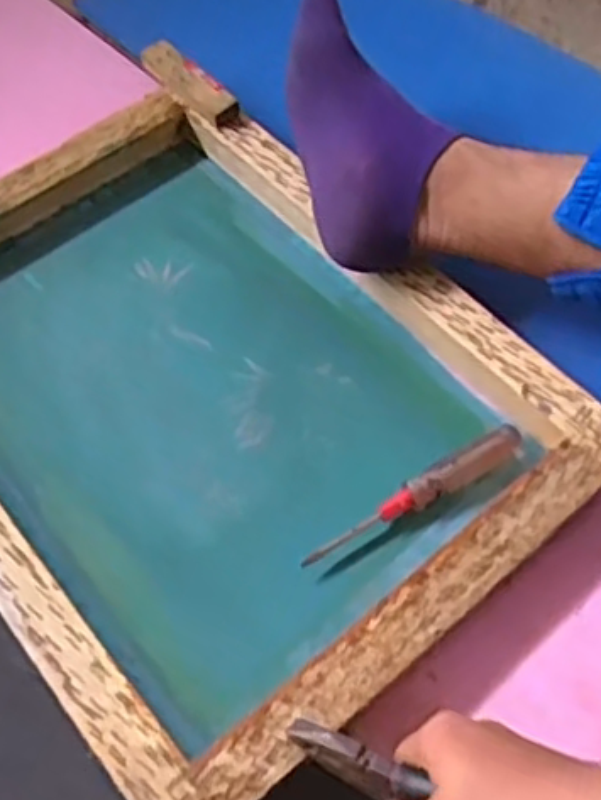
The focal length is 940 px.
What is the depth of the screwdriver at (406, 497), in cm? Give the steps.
Edges: (301, 561), (520, 436)
Real size across the view ~ 16.4 cm
Size in pixels = sqrt((520 - 301)**2 + (561 - 436)**2) = 252 px
Depth = focal length * real size / size in pixels = 940 * 16.4 / 252 = 61.2 cm
